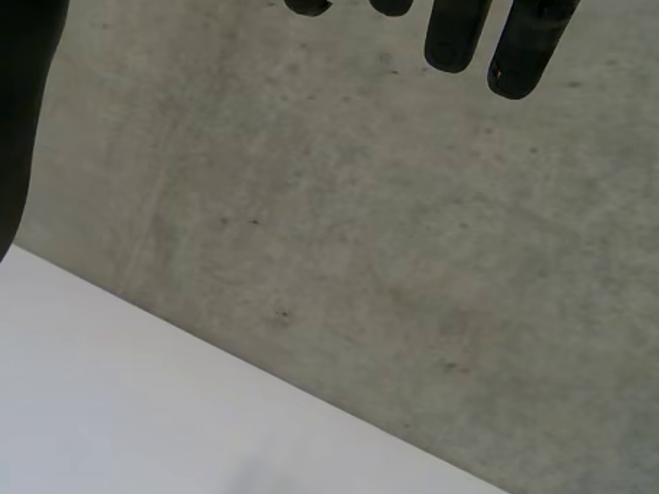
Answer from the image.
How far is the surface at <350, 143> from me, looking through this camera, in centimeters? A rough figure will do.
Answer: I'd estimate 65 centimeters.
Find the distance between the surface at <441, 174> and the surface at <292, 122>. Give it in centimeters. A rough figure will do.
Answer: My estimate is 18 centimeters.
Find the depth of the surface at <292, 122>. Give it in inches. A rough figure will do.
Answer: The camera is 26 inches from the surface at <292, 122>.
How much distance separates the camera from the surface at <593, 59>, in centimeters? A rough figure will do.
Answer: 60 centimeters or so.
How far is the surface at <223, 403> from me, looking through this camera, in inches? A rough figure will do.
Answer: Depth: 24 inches.
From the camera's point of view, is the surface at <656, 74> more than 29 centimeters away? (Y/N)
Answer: Y
